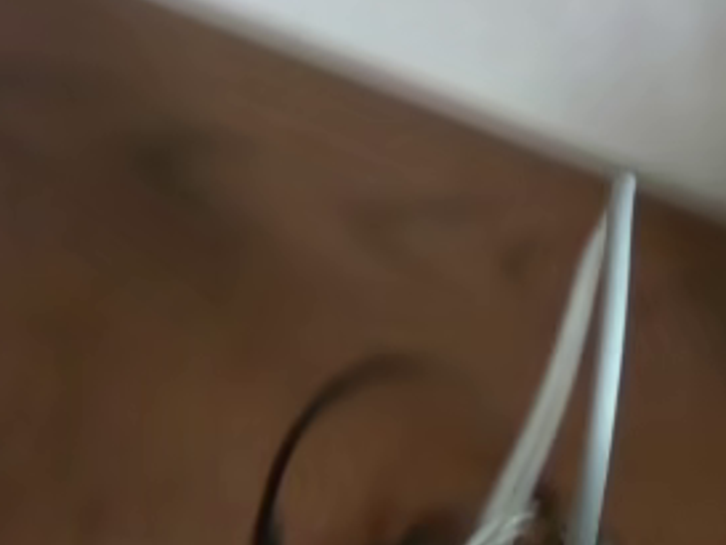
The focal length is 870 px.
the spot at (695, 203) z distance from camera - 0.628 m
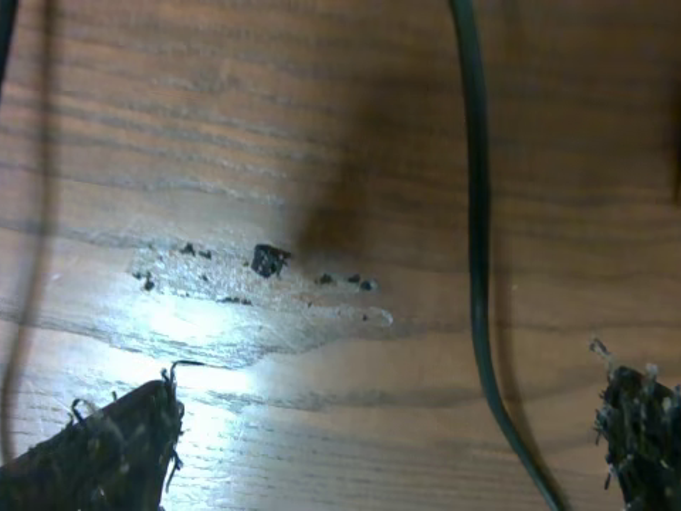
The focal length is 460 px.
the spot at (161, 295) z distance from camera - 0.147 m
